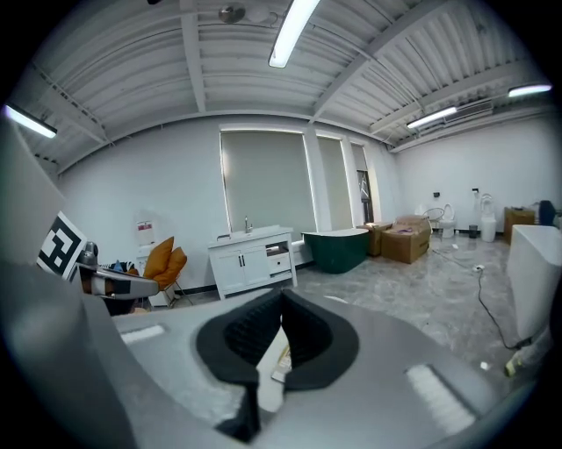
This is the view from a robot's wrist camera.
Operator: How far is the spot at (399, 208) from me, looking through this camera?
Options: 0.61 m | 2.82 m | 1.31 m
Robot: 2.82 m
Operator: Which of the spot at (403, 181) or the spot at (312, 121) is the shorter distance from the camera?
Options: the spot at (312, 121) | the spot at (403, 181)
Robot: the spot at (312, 121)
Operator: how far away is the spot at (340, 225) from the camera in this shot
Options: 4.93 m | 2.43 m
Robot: 2.43 m
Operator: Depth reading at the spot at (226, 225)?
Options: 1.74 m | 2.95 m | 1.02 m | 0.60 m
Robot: 1.74 m
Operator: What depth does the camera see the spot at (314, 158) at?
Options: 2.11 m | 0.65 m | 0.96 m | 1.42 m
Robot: 2.11 m
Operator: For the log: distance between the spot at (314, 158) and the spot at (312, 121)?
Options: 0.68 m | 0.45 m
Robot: 0.68 m
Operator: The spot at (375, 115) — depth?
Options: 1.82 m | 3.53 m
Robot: 1.82 m
